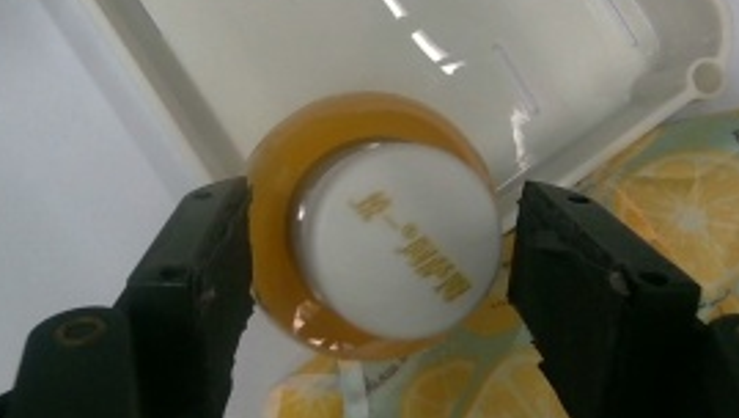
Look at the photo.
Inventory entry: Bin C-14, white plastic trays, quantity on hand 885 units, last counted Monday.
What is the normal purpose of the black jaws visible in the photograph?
Gripping and holding objects
How far into the scene is the point at column 597, row 72, counting from the camera in cm? Reply in plain English.
27.0 centimetres.
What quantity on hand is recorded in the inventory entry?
885 units
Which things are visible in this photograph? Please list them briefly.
Gripper jaws, a white-capped amber container, a white tray, citrus-patterned item
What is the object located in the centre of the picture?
It is a rounded amber container with a white cap bearing gold lettering.
